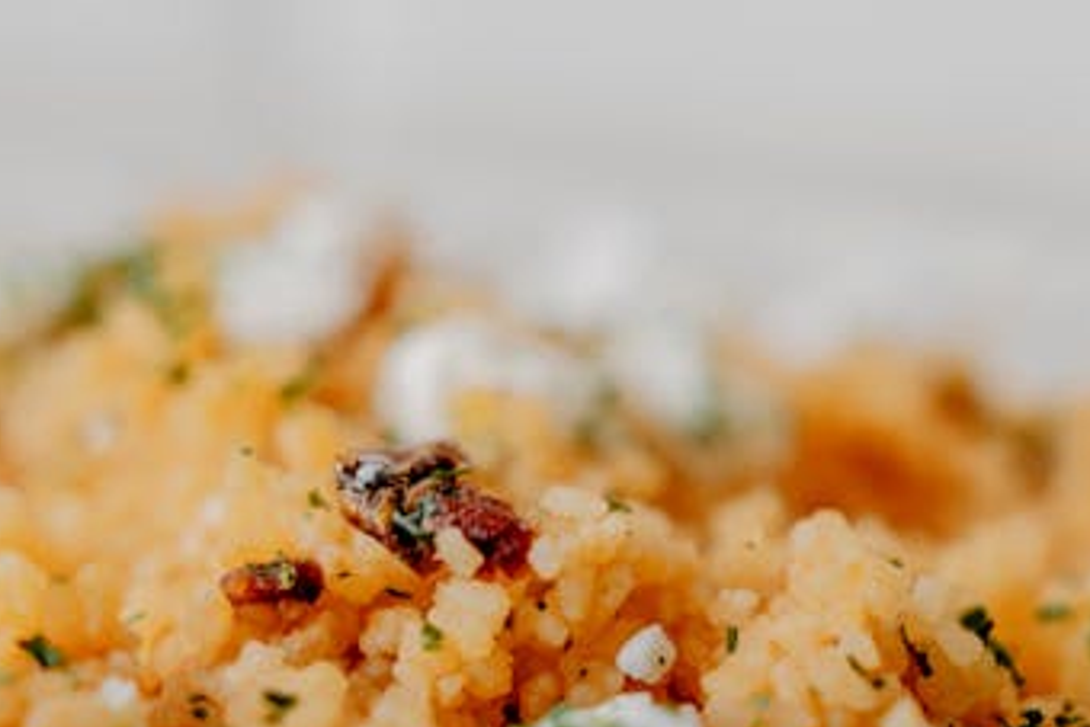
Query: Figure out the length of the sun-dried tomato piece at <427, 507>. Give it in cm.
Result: 1.5cm.
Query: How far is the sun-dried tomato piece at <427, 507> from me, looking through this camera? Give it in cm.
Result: 27.4cm.
